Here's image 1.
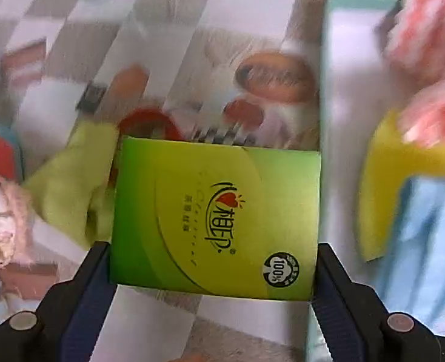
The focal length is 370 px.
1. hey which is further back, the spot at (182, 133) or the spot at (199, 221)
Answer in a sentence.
The farther one is the spot at (182, 133).
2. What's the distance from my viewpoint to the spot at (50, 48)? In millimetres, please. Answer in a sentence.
It's about 291 mm away.
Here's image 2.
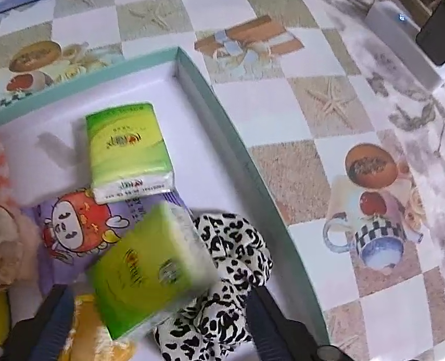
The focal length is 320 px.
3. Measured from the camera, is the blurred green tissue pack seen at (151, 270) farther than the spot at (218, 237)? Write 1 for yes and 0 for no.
0
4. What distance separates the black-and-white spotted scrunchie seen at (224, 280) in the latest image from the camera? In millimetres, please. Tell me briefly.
Roughly 157 mm from the viewpoint.
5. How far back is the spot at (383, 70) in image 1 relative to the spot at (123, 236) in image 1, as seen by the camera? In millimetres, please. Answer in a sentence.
The spot at (383, 70) in image 1 is 106 mm farther back.
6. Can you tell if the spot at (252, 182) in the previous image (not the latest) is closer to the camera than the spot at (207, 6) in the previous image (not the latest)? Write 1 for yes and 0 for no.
1
